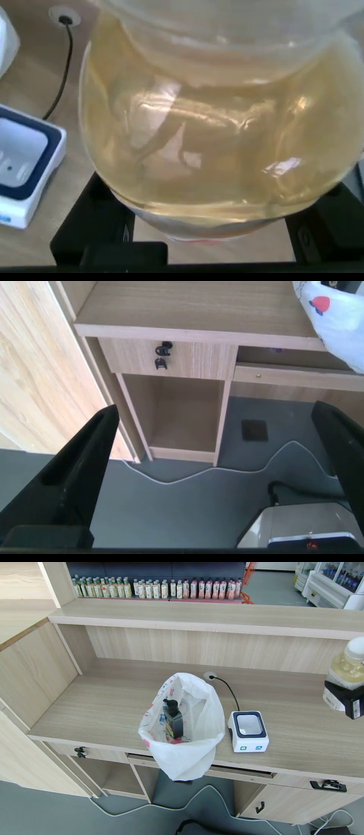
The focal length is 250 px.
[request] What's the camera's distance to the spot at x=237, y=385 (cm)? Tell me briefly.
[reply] About 121.7 centimetres from the camera.
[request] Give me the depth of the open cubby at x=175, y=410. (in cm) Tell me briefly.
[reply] 109.9 centimetres from the camera.
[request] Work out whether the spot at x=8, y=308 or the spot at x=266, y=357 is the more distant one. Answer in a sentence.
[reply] That would be the spot at x=266, y=357.
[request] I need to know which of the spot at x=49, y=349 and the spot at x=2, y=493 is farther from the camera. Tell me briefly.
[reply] The spot at x=2, y=493, by depth.
